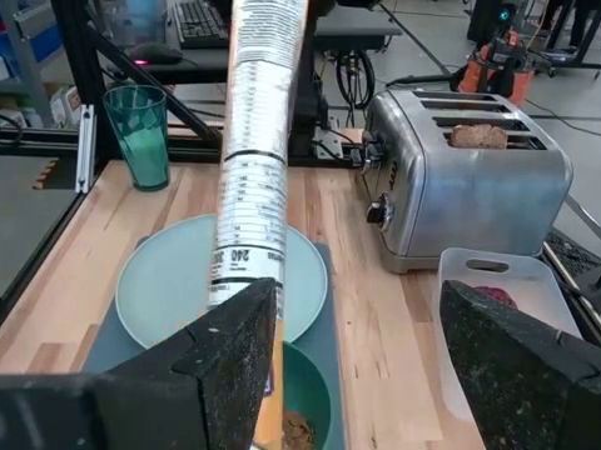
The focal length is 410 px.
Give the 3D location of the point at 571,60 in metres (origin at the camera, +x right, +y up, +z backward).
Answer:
(3.107, 1.888, -4.458)

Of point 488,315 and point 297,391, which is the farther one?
point 297,391

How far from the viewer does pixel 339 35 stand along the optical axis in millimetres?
1182

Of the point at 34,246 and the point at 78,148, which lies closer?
the point at 34,246

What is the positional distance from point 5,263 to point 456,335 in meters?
0.67

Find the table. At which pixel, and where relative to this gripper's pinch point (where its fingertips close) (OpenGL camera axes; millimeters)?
[348,311], offset (48, -96, -428)

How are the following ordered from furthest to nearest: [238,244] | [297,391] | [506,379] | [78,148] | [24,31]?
[24,31]
[78,148]
[297,391]
[238,244]
[506,379]

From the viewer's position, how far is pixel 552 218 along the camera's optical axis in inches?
21.30

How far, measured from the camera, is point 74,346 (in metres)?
0.48

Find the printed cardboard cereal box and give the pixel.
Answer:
[252,163]

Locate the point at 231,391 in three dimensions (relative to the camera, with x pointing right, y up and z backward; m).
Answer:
(-0.012, -0.029, -0.071)

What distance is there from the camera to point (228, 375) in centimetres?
7.0

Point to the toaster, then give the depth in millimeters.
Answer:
[467, 188], 508 millimeters

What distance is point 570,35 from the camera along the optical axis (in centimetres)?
462.2

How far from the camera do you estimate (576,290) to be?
55.4 centimetres

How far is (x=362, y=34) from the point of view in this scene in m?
1.19

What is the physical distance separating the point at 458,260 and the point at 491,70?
3.03 m

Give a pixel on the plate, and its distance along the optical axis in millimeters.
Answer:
(168,294), 536 millimeters

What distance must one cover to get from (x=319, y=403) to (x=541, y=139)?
1.517ft

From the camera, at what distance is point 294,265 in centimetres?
58.5

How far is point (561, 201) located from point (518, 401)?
1.833 ft
